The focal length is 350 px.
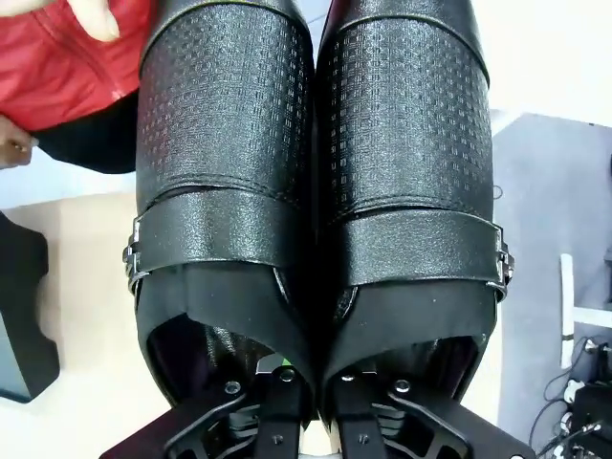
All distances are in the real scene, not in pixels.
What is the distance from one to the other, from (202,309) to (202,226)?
24 millimetres

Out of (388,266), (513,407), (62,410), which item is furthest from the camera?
(513,407)

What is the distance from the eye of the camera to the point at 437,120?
0.332 ft

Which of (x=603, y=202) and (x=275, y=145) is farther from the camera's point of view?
(x=603, y=202)

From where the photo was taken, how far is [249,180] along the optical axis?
104 millimetres

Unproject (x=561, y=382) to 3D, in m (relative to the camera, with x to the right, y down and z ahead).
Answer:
(1.041, 0.598, 1.048)

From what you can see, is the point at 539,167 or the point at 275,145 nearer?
the point at 275,145

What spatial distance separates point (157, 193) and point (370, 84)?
0.260 ft

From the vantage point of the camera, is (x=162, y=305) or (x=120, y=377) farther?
(x=120, y=377)

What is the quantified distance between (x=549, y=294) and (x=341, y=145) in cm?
136.0

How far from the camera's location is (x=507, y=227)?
110.7 centimetres

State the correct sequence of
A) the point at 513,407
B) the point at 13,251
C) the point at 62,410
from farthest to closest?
1. the point at 513,407
2. the point at 62,410
3. the point at 13,251

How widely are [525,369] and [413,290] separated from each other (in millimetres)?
1353

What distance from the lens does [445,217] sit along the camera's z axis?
0.318 ft

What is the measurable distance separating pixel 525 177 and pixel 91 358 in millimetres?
1377

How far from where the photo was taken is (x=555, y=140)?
1.13 m

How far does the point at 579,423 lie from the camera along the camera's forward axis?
0.88 m

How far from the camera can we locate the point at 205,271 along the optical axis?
0.321 feet

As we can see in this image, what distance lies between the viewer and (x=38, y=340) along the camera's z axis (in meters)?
0.28

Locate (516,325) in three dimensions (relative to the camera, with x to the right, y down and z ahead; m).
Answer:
(0.772, 0.327, 1.084)

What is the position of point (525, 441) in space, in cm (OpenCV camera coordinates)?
(89.5, 83.8, 103.6)

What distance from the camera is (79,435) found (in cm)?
29.5

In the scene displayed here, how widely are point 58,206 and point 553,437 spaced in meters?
1.74
